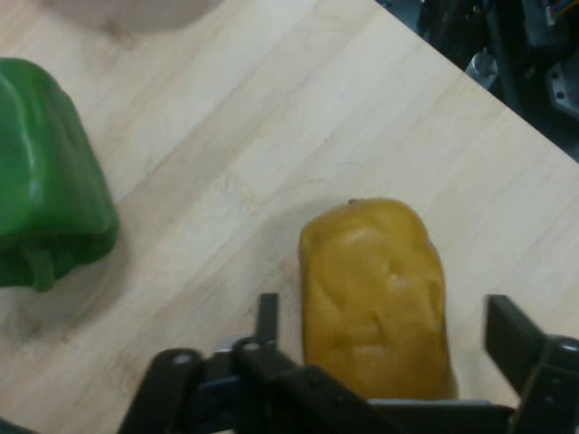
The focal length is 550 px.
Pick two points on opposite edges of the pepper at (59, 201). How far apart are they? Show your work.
Actual size ≈ 8.0 cm
Opposite edges: (59, 87), (59, 278)
Apparent size = 278 − 87 = 191 px
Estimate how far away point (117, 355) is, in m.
0.239
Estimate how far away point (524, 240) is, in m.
0.239
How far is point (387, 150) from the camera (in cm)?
24.9
